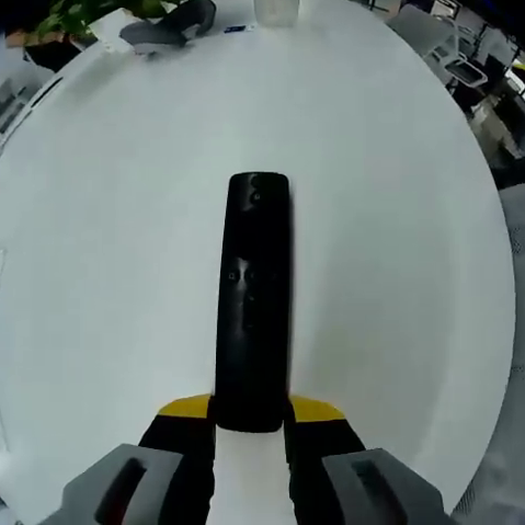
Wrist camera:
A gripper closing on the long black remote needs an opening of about 4 centimetres.
